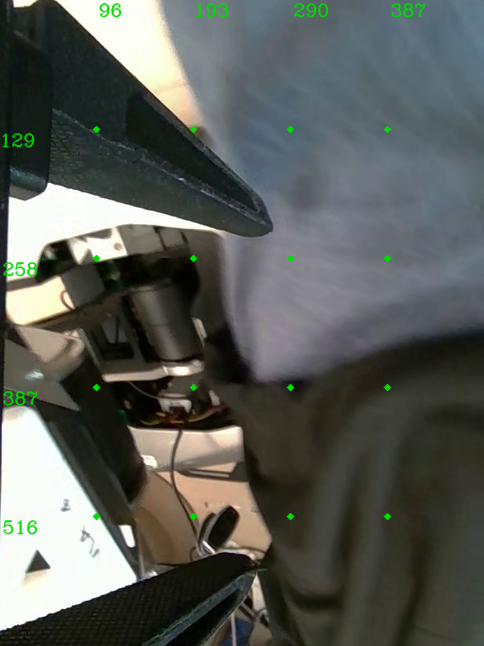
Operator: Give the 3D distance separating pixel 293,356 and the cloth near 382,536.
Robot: 7.5 centimeters
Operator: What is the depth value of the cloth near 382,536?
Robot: 15.5 centimeters
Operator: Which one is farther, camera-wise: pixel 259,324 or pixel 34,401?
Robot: Pixel 34,401
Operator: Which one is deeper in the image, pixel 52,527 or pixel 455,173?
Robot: Pixel 52,527
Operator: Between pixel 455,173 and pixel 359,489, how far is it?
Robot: 10.7 centimeters
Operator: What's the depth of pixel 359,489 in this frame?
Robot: 15.2 centimeters
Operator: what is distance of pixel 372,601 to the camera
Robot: 17.1 centimeters
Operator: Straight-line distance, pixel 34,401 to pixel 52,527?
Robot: 8.6 centimeters
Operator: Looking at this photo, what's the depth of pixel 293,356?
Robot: 15.7 centimeters
